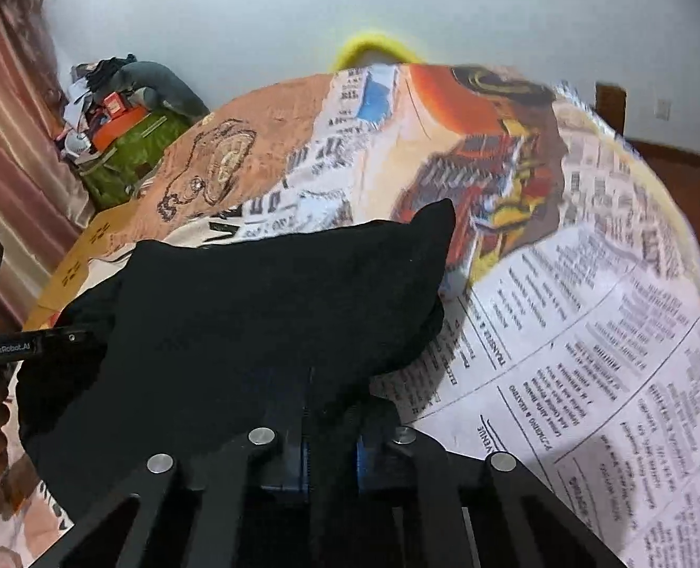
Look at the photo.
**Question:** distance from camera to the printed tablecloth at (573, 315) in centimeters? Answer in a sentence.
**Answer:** The printed tablecloth at (573, 315) sits 11.3 centimeters from the camera.

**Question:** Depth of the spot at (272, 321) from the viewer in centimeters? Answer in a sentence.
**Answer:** In camera coordinates, the spot at (272, 321) has a depth of 15.9 centimeters.

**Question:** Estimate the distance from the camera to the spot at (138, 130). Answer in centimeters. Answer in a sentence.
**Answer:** The spot at (138, 130) is at a depth of 113.9 centimeters.

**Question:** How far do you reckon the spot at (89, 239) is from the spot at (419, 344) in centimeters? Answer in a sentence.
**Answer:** Taking depth into account, the spot at (89, 239) and the spot at (419, 344) are 90.1 centimeters apart.

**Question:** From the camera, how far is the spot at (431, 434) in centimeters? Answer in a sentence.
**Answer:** The image puts the spot at (431, 434) at a depth of 10.9 centimeters.

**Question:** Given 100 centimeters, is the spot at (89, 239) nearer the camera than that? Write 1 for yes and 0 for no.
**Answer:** 1

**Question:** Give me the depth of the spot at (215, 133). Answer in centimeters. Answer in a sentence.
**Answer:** The camera is separated from the spot at (215, 133) by 51.8 centimeters.

